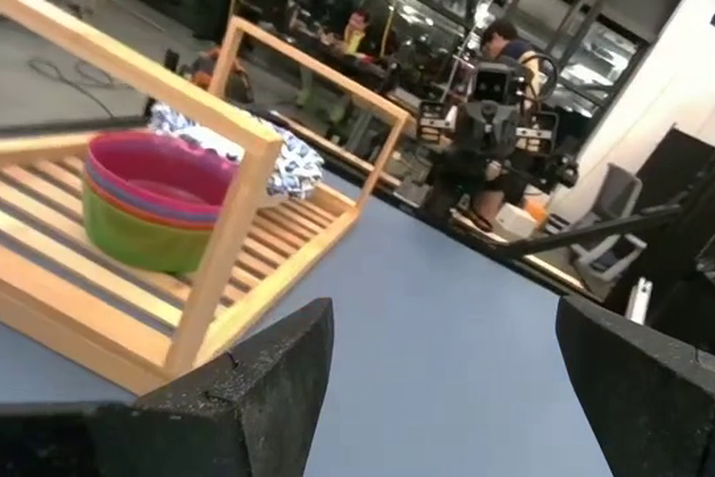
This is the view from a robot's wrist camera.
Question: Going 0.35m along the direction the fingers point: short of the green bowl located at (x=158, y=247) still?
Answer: No

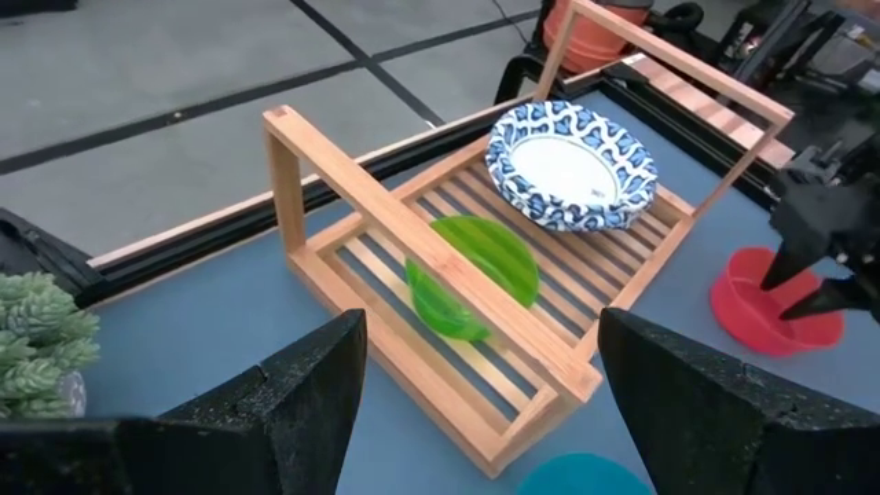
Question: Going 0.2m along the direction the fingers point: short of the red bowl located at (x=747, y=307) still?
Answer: Yes

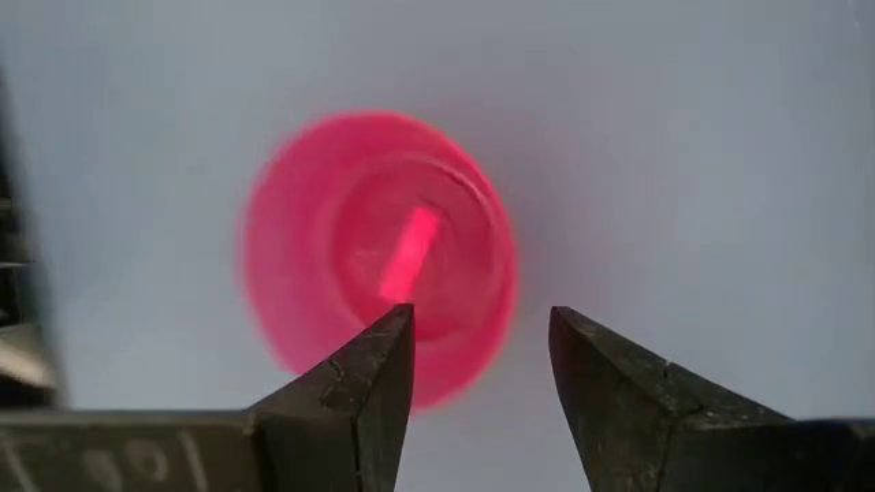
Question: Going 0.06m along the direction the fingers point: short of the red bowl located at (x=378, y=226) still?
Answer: Yes

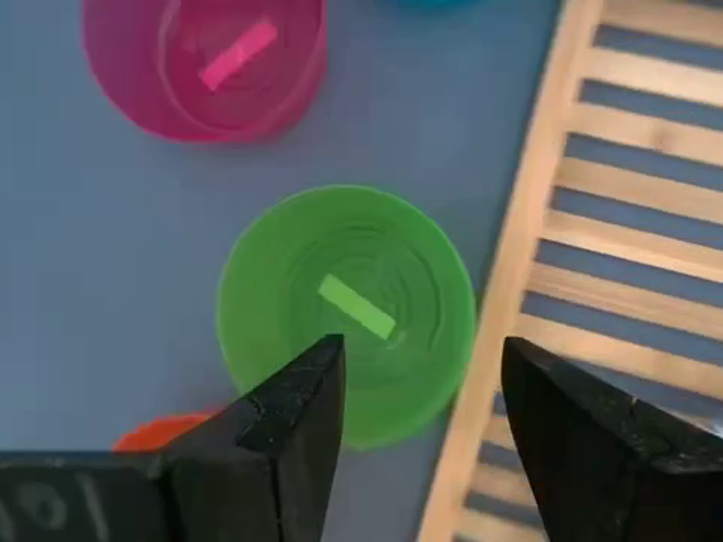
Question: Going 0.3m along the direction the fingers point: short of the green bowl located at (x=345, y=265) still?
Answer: No

